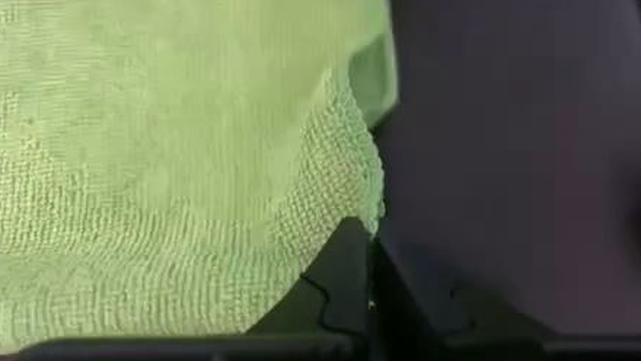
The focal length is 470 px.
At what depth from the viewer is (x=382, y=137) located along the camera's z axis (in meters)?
0.148

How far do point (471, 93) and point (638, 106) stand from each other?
0.057 meters

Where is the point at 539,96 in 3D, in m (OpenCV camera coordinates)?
(0.072, -0.028, 0.153)

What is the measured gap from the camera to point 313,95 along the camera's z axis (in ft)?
0.461

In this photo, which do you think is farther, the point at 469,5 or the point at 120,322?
the point at 469,5

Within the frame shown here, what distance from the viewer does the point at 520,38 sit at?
156 mm

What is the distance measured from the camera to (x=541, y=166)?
148 millimetres

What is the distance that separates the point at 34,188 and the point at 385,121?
107mm

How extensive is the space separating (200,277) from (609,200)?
0.417 feet

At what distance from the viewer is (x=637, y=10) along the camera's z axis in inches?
6.27

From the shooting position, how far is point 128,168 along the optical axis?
0.461 ft

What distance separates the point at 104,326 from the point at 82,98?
0.068m

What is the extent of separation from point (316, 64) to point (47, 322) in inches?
4.11

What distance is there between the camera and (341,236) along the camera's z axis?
0.306ft

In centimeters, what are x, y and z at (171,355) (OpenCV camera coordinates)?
(-1.1, 1.3, 3.6)

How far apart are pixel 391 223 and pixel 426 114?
0.037 metres

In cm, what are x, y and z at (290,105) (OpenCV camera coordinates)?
(-0.9, -2.3, 14.2)

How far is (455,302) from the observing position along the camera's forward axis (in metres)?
0.067

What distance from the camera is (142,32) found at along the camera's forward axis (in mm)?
149
